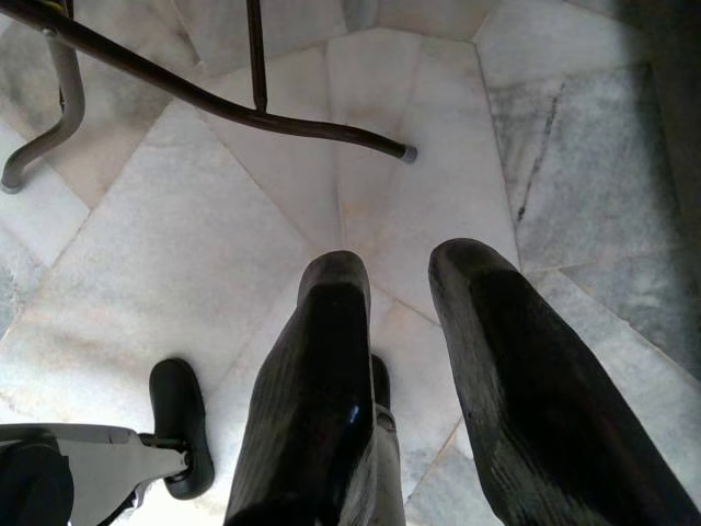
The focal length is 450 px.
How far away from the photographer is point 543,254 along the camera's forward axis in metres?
0.646

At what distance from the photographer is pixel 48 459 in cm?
31.3

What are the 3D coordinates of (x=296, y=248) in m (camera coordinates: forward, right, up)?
(0.659, -0.084, 0.018)

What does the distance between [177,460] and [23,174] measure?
51.3 cm

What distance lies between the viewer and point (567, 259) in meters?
0.644

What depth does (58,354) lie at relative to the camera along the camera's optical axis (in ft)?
2.172

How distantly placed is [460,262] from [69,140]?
2.605ft

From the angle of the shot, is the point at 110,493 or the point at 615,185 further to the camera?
the point at 615,185

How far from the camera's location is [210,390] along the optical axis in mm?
643

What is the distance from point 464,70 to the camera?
0.677 metres

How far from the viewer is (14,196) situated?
27.28 inches

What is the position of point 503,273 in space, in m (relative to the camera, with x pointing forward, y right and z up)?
(0.078, 0.027, -0.002)

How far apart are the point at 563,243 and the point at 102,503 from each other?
0.634 meters

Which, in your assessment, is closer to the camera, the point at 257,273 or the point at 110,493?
the point at 110,493

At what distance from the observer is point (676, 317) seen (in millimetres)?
630

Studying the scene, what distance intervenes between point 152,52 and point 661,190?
814 mm
